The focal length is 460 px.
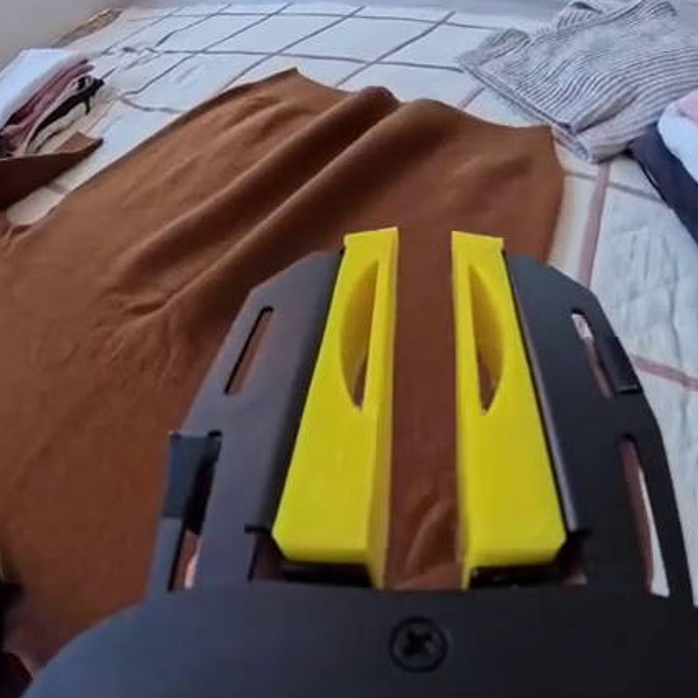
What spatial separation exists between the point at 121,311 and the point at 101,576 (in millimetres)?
225

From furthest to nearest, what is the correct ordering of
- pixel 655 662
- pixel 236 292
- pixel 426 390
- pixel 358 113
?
pixel 358 113, pixel 236 292, pixel 426 390, pixel 655 662

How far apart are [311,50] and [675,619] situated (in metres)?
0.841

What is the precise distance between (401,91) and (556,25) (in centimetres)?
27.7

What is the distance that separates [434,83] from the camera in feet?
1.832

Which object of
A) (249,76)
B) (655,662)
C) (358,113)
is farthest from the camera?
(249,76)

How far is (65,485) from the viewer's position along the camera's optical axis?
0.322m

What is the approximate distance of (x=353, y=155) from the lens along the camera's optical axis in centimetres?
43.5

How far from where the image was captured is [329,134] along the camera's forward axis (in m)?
0.484

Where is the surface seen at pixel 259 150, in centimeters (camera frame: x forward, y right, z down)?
(51.1, -11.1, -22.8)

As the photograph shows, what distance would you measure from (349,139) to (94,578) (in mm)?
477

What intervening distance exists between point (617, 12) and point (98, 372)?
0.830m

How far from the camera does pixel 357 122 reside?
49.2 cm

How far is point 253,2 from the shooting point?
0.923 metres

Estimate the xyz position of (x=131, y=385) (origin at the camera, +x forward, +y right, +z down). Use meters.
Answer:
(0.358, -0.176, 0.031)

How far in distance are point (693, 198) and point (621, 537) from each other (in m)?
0.413

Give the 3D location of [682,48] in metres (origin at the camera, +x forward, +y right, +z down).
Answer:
(0.416, 0.426, -0.392)

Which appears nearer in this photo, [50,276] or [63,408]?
[63,408]

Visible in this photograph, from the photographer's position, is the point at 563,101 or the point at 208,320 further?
the point at 563,101

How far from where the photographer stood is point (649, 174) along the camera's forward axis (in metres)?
0.390

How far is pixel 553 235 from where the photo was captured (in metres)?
0.370

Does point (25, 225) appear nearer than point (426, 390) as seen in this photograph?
No

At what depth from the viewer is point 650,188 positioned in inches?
15.35
